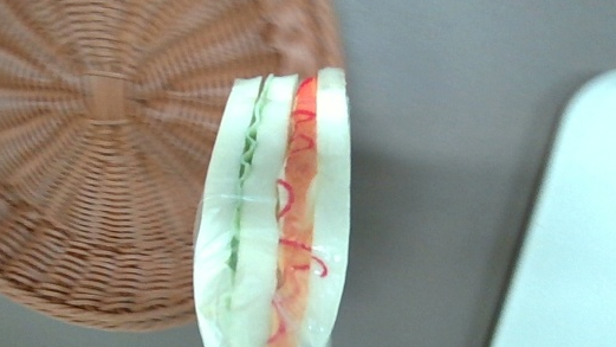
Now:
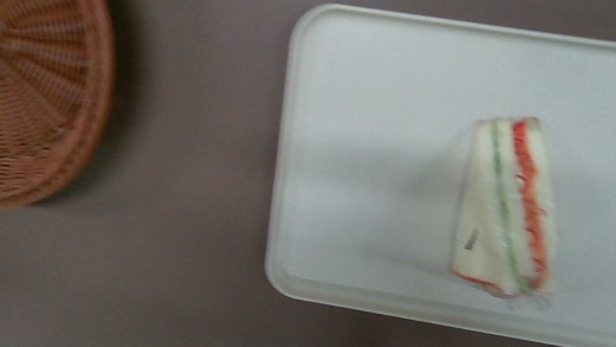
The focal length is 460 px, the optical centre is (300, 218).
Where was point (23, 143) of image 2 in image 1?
[159, 237]
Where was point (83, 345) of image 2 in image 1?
out of view
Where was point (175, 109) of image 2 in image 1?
[377, 198]
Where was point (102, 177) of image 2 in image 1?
hidden
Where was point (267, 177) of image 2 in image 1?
[489, 284]
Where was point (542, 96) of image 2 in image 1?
out of view
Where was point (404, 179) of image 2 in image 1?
out of view
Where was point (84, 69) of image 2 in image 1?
hidden
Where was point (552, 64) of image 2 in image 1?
out of view
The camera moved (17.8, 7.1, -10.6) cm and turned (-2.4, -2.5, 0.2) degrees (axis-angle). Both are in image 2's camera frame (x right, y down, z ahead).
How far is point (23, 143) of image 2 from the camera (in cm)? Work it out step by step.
Same point in image 1: (159, 237)
Lens distortion: small
Without the rotation = (159, 237) rotated by (2.4, 2.5, -0.2) degrees = (181, 218)
Disparity in x = 181 - 23 = 158 px
Pixels from centre = 181 - 300 = -119 px
Depth = (focal length * move right - pixels from centre * move ahead) / disparity = (460 * 17.8 - (-119) * (-10.6)) / 158 = (8188 - 1261.4) / 158 = 6926.6 / 158 = 43.8 cm
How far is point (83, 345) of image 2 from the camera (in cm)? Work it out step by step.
Same point in image 1: out of view, so can't triangulate
Estimated depth ≈ 52.3 cm
